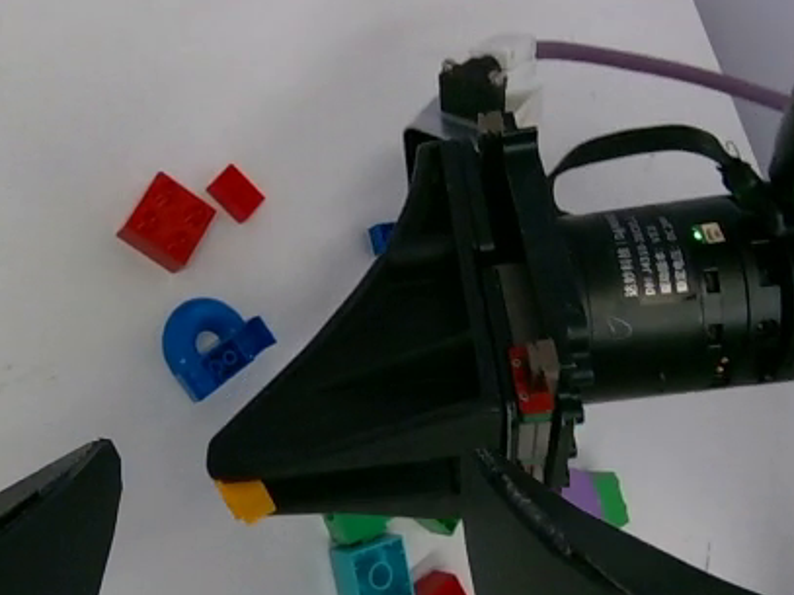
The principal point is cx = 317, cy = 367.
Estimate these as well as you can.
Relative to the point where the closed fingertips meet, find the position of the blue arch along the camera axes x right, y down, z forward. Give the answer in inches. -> -1.7, -1.1, 8.2
